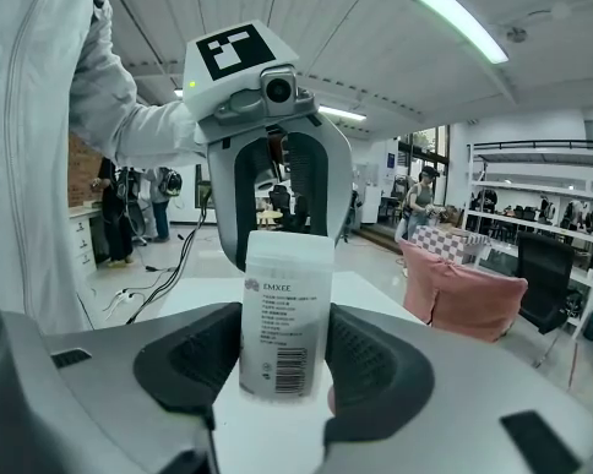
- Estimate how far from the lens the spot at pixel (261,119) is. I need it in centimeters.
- 13.4 cm
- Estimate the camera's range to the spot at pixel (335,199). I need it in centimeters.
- 13.6 cm
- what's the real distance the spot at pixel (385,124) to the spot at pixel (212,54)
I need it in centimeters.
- 555.9 cm
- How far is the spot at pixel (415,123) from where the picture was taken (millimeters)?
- 3492 mm
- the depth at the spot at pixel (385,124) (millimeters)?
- 4216 mm
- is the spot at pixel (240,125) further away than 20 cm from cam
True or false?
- false
